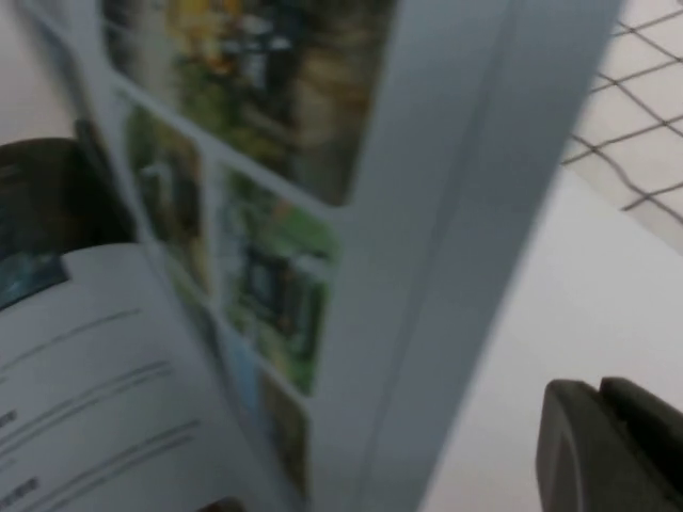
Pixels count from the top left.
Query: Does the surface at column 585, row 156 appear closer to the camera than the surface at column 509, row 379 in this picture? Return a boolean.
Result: false
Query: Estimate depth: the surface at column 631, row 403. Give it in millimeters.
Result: 99 mm
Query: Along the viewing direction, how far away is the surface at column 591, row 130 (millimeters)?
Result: 420 mm
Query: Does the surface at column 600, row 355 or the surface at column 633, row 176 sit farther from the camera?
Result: the surface at column 633, row 176
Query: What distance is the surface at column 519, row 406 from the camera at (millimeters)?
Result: 266 mm
